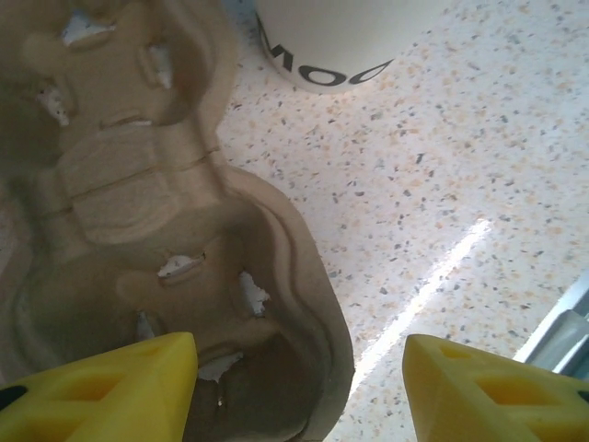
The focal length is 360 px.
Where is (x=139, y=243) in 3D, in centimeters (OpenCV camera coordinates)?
(-5.4, 0.8, 12.4)

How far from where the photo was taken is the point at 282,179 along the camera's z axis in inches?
6.39

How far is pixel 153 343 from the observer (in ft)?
0.272

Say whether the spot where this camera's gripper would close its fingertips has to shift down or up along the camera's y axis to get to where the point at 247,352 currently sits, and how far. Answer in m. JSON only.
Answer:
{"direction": "down", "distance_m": 0.022}

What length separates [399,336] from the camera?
163 millimetres

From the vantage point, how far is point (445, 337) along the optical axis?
0.540ft

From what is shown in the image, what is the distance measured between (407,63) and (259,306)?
13.3 centimetres

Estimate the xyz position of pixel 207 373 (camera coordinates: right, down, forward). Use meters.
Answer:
(-0.037, 0.065, 0.152)

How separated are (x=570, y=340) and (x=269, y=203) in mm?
159

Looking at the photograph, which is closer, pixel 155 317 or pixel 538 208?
pixel 155 317

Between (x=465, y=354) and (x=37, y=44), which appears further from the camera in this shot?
(x=37, y=44)

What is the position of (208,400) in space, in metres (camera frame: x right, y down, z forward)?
(-0.035, 0.073, 0.145)

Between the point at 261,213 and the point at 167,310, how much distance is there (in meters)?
0.067

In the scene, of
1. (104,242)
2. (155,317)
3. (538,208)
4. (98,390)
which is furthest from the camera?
(538,208)

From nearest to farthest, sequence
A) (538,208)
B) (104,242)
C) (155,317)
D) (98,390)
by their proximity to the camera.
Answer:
1. (98,390)
2. (104,242)
3. (155,317)
4. (538,208)

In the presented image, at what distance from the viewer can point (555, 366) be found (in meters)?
0.165

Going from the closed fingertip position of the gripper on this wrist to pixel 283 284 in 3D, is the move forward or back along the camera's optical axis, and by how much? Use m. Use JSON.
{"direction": "forward", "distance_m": 0.027}

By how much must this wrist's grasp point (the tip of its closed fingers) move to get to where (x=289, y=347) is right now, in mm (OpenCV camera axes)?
(-3, 15, 47)

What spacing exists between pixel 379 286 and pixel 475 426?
4.17 inches

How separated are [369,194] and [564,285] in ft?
0.346

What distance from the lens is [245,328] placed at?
0.505ft

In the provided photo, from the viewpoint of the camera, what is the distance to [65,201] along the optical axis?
0.374 feet

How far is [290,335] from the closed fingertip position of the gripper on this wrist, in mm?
44

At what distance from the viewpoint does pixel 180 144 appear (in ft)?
0.390

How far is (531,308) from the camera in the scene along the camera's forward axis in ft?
0.555

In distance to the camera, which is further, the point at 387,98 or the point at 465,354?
the point at 387,98

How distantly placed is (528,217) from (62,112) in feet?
0.722
